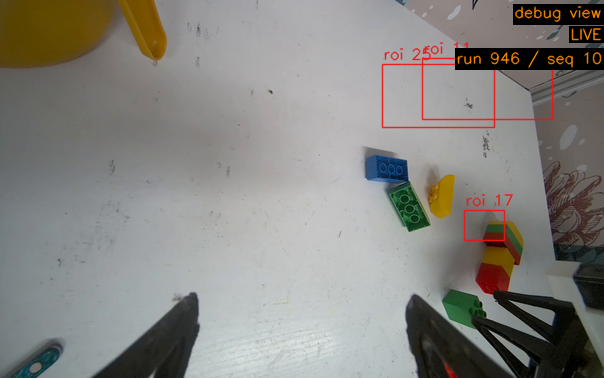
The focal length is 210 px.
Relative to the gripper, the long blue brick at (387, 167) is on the right.
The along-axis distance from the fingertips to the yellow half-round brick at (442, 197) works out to 232 millimeters.
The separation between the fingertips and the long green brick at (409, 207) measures 275 millimeters.
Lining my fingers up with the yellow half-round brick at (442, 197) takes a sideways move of 227 millimeters to the right.
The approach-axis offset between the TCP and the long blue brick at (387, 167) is 220 millimeters.
